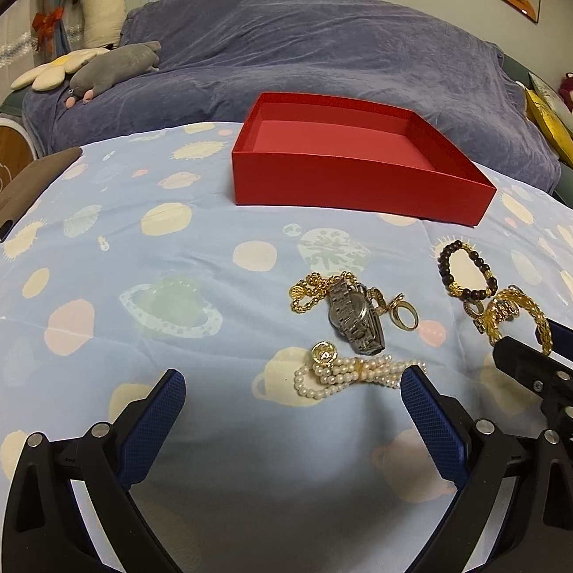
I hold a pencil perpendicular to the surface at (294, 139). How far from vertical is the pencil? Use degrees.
1

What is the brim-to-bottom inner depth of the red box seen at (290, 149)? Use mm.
48

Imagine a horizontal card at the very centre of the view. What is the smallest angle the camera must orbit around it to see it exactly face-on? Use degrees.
38

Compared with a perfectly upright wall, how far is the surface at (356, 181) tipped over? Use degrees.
1

